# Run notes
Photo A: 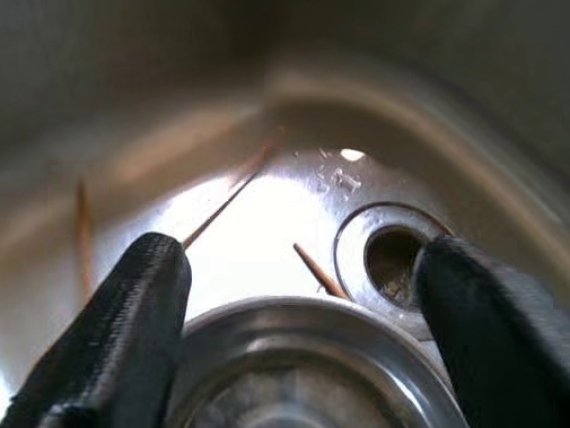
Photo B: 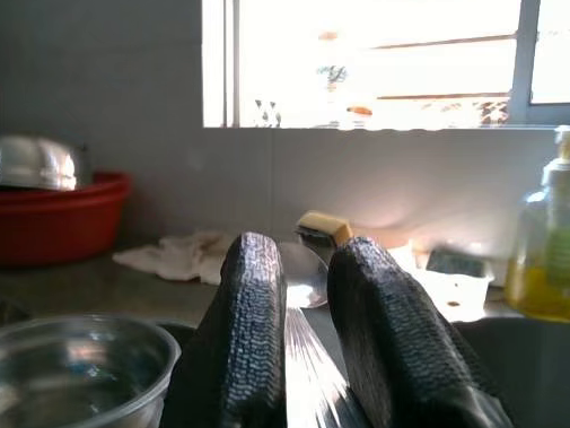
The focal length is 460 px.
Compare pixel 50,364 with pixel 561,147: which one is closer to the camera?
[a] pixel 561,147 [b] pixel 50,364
b

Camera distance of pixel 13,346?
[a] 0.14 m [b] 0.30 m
b

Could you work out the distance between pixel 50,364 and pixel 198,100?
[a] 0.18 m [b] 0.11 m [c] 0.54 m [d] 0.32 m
c

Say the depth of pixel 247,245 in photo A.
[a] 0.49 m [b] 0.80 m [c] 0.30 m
c

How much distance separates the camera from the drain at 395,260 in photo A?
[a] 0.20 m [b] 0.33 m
b

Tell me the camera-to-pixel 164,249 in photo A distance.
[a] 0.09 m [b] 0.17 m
a

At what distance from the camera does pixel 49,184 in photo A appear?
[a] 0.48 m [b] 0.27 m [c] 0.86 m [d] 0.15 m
b

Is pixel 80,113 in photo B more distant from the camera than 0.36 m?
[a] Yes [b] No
a

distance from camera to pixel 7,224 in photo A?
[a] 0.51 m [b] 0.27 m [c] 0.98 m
b

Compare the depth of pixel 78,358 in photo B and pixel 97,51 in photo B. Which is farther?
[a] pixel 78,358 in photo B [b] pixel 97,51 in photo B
b

